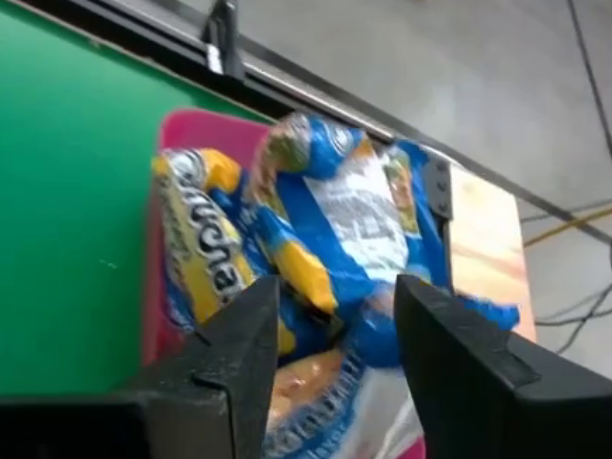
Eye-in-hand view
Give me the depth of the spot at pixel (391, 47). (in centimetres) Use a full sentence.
From the lens, the spot at pixel (391, 47) is about 209.0 centimetres away.
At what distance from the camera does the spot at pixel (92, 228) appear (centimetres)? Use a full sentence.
The camera sees the spot at pixel (92, 228) at a depth of 25.4 centimetres.
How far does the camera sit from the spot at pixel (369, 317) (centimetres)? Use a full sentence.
Relative to the camera, the spot at pixel (369, 317) sits at a depth of 15.4 centimetres.
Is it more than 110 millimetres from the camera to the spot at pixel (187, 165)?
Yep.
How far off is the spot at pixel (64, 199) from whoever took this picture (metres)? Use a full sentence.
Relative to the camera, the spot at pixel (64, 199) sits at a depth of 0.253 metres.
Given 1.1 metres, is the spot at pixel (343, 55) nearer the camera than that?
Nope.
